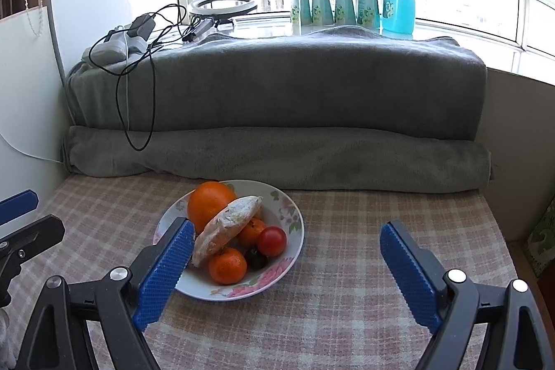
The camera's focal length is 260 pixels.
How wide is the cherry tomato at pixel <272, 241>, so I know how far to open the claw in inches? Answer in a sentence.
For the cherry tomato at pixel <272, 241>, the width is 1.2 in.
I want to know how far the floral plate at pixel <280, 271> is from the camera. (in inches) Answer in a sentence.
In camera coordinates, the floral plate at pixel <280, 271> has a depth of 9.2 in.
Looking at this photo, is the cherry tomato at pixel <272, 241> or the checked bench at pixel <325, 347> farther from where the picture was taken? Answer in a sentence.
Looking at the cherry tomato at pixel <272, 241> and the checked bench at pixel <325, 347>, the one further back is the cherry tomato.
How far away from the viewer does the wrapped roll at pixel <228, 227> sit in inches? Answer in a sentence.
Looking through the camera, the wrapped roll at pixel <228, 227> is about 9.6 in away.
